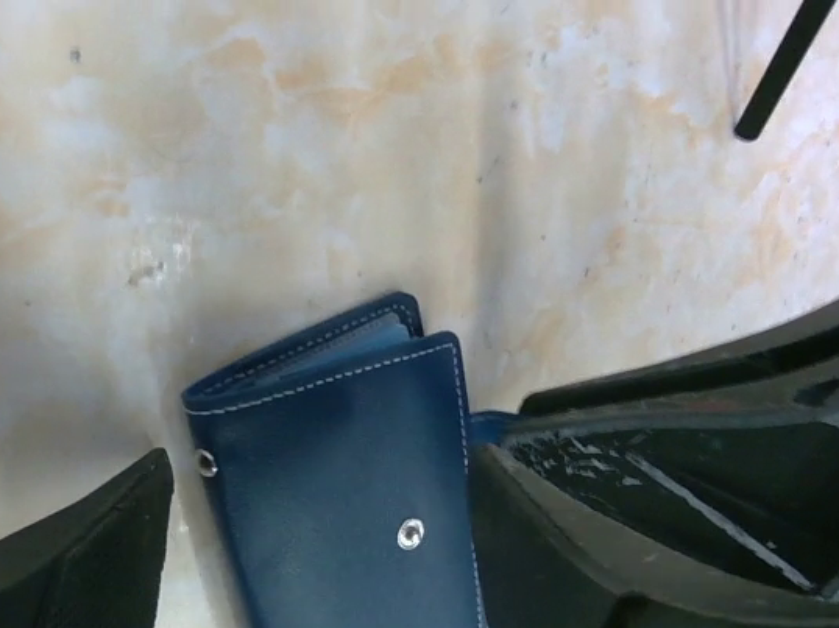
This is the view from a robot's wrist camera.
Estimate the left/right move needed to align the gripper with the metal snap @ (412,529). (in cm) 2.4 cm right
How far would the fingers have to move in a straight line to touch the navy-blue stitched folding card holder @ (329,419)? (in cm) approximately 1.8 cm
